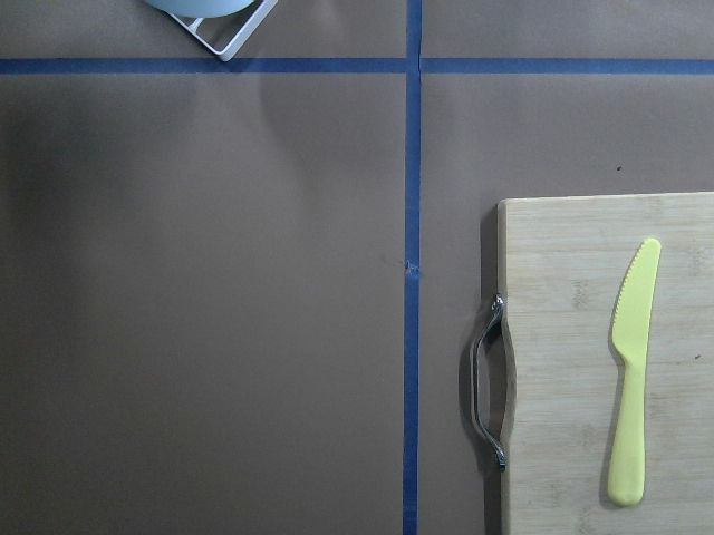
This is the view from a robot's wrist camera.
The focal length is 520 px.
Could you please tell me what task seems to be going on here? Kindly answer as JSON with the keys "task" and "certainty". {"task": "possibly a robot tabletop task with kitchen items, though no action is visible", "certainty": "low"}
If I drew a straight line from the yellow plastic knife at x=630, y=379 to the point at x=391, y=492, how long would it be? Roughly is fine. Tell me briefly. Looks like 176 millimetres.
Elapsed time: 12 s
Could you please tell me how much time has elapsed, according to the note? 12 s
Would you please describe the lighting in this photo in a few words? Rather dim, with soft shadows
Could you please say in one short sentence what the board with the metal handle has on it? A yellow plastic knife is lying on the board.
